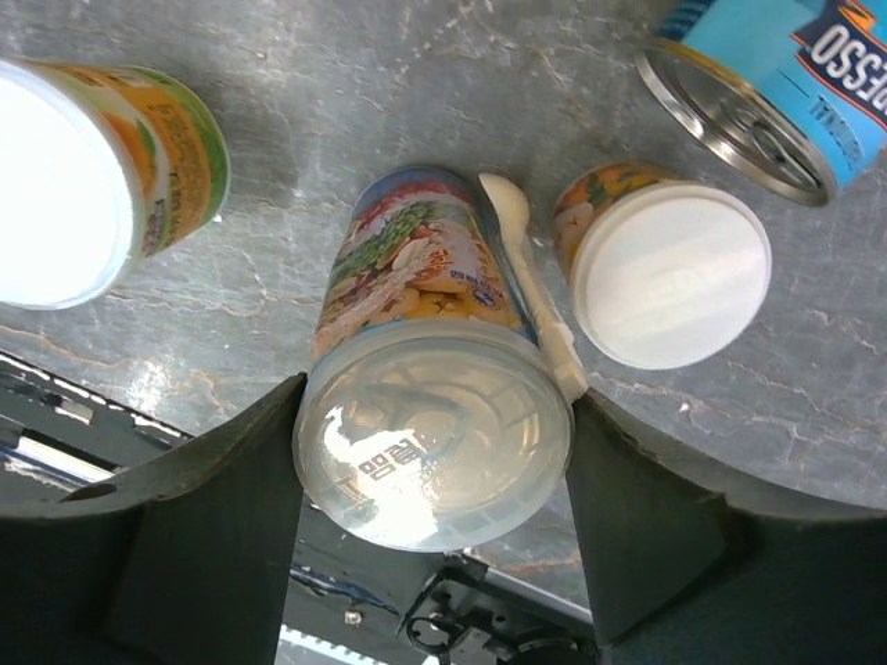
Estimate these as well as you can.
[request] Measure the gap from the fingertips to the can located at 778,82.
A) 6 centimetres B) 13 centimetres
[reply] B
